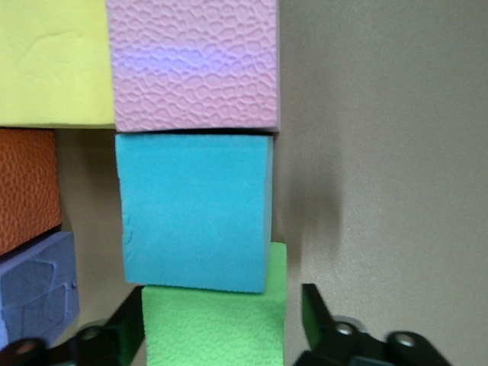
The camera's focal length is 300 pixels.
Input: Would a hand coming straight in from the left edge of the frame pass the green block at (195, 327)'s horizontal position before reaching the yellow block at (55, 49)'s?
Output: no
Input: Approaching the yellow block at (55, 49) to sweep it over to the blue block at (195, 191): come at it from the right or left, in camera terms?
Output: left
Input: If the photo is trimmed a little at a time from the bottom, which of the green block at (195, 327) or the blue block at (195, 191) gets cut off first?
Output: the green block
